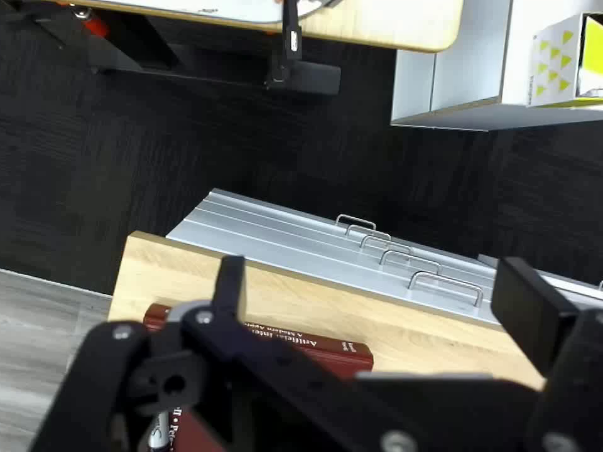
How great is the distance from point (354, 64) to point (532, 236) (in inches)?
30.91

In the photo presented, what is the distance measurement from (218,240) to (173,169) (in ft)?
2.631

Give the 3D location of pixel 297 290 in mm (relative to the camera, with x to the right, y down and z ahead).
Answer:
(-5, 72, 507)

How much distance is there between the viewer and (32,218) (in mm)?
1291

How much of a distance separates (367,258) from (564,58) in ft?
1.432

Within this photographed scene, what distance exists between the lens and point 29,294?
132.3 cm

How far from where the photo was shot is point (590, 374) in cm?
9.1

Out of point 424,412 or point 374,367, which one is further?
point 374,367

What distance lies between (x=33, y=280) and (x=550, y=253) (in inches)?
62.90

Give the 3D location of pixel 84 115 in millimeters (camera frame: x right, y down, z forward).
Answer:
(-611, -312, 1275)

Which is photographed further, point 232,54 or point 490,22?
point 232,54

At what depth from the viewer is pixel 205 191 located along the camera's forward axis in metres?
1.346

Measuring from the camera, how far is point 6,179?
49.97 inches

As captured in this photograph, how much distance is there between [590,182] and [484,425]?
1664 millimetres

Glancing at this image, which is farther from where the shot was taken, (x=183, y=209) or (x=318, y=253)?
(x=183, y=209)

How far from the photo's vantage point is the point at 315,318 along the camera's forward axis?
0.513m

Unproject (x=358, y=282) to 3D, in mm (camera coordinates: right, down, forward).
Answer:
(70, 69, 570)

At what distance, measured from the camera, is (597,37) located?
2.310 feet

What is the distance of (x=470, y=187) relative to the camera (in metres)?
1.450

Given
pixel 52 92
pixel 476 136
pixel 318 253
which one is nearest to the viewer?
pixel 318 253

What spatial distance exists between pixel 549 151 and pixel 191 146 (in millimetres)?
1091

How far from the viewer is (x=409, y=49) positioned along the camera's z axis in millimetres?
550

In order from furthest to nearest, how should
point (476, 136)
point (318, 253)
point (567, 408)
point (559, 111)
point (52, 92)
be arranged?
point (476, 136)
point (52, 92)
point (559, 111)
point (318, 253)
point (567, 408)
